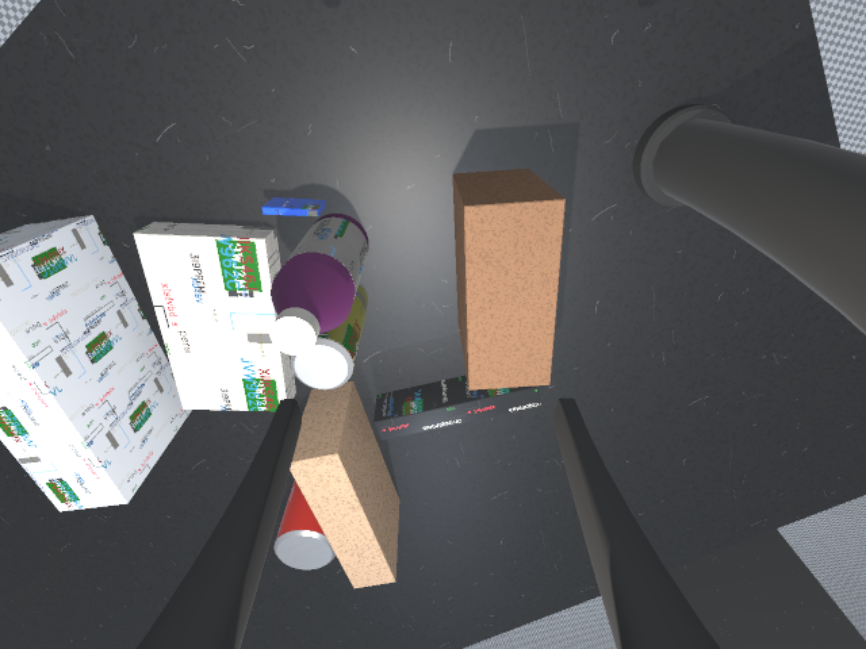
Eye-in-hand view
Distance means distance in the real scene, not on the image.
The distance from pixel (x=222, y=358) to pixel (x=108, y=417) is 0.112m.
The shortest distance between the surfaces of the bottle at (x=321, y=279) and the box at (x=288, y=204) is 0.008m.
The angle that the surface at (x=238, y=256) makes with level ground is 0°.
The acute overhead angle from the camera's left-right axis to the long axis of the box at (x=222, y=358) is 87°.
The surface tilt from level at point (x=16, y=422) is 0°.
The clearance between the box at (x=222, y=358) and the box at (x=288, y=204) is 0.023m.
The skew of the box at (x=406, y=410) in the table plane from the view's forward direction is 79°.
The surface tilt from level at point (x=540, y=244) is 0°.
